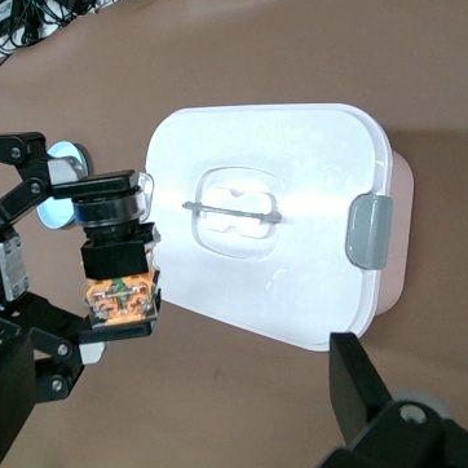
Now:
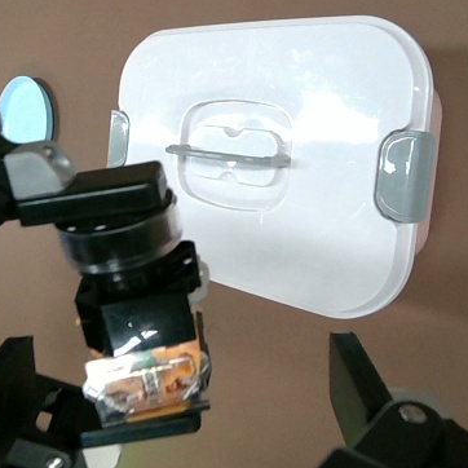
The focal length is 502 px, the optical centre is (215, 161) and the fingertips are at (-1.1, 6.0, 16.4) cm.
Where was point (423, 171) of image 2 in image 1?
[383, 227]
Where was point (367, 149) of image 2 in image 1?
[340, 209]
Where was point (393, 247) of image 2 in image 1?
[360, 290]
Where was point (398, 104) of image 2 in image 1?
[364, 173]
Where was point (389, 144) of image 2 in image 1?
[357, 205]
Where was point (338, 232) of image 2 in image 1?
[317, 276]
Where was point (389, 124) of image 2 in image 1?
[357, 189]
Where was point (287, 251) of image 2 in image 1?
[276, 292]
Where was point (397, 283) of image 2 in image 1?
[363, 321]
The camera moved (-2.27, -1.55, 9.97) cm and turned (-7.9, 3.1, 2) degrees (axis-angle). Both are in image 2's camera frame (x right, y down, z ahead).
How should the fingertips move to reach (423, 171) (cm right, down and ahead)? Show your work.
Same point in image 1: (383, 227)
Lens distortion: small
Corrected for the turn = (383, 227) rotated by (7.9, -3.1, -2) degrees = (353, 152)
Disparity in x = 353 - 423 = -70 px
Pixels from centre = 353 - 215 = 138 px
Depth = (focal length * move right - pixels from centre * move ahead) / disparity = (502 * (-2.27) - 138 * 9.97) / (-70) = (-1139.54 - 1375.86) / (-70) = -2515.4 / (-70) = 35.9 cm
Right of the camera = (x - centre x) * depth / focal length = (423 - 215) * 35.9 / 502 = 14.9 cm
Down from the camera = (y - centre y) * depth / focal length = (171 - 161) * 35.9 / 502 = 0.7 cm
From the fingertips = (right, down, depth) - fingertips = (14.9, 0.7, 35.9) - (-1.1, 6.0, 16.4) = (16.0, -5.3, 19.5) cm
Would the fingertips close on that exact spot? no
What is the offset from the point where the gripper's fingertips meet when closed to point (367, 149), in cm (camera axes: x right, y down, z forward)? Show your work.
Same point in image 1: (340, 209)
Lens distortion: small
Corrected for the turn = (340, 209) rotated by (7.9, -3.1, -2) degrees = (312, 136)
Disparity in x = 312 - 367 = -55 px
Pixels from centre = 312 - 215 = 97 px
Depth = (focal length * move right - pixels from centre * move ahead) / disparity = (502 * (-2.27) - 97 * 9.97) / (-55) = (-1139.54 - 967.09) / (-55) = -2106.63 / (-55) = 38.3 cm
Right of the camera = (x - centre x) * depth / focal length = (367 - 215) * 38.3 / 502 = 11.6 cm
Down from the camera = (y - centre y) * depth / focal length = (149 - 161) * 38.3 / 502 = -0.9 cm
From the fingertips = (right, down, depth) - fingertips = (11.6, -0.9, 38.3) - (-1.1, 6.0, 16.4) = (12.7, -6.9, 21.9) cm
Would the fingertips close on that exact spot? no
